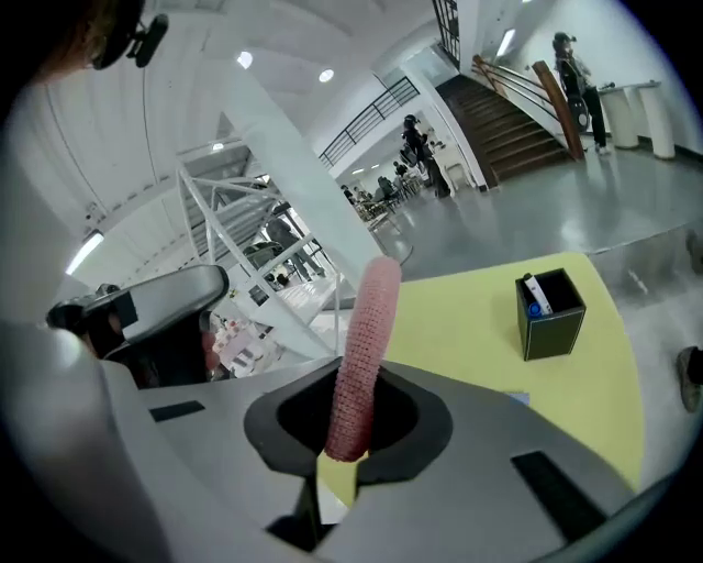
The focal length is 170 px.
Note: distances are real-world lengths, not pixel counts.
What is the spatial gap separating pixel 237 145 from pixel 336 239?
95.5 cm

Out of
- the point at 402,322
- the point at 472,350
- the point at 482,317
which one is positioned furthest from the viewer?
the point at 402,322

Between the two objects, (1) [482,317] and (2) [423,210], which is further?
(2) [423,210]

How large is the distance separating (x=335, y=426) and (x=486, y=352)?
31.0 centimetres

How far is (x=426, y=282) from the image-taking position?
0.520m

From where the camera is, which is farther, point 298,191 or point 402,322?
point 298,191

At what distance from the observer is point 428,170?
7.895 feet

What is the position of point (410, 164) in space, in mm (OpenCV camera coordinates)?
(992, -1983, 2535)

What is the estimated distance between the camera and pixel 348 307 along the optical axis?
5.379 ft

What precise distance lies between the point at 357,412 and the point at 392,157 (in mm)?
6530

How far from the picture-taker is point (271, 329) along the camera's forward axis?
3369 millimetres

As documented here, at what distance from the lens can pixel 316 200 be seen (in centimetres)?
88.1

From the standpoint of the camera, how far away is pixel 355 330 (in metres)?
0.089

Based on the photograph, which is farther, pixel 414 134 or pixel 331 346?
pixel 414 134

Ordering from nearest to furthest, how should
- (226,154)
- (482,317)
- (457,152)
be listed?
1. (482,317)
2. (226,154)
3. (457,152)

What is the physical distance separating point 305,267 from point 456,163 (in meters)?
3.542

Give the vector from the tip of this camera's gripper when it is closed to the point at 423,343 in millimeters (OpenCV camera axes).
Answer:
(166, 99, 245)

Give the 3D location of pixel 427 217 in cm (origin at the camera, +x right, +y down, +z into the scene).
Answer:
(109.7, -88.9, 228.3)

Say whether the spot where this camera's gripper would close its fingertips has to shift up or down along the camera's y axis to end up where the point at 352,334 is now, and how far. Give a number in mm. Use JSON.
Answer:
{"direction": "up", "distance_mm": 21}

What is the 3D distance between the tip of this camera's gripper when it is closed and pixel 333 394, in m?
0.028

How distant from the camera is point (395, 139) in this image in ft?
14.604

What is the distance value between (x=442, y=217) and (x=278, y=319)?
7.283 feet

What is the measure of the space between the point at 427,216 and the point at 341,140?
206.25 inches

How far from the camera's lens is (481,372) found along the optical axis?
0.731 ft

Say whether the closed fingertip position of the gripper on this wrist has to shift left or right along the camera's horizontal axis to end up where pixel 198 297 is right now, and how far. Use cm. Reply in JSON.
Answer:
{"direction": "left", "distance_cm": 8.4}

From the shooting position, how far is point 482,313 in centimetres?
30.7

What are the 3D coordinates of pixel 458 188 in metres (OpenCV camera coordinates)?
(1.722, -1.456, 2.299)
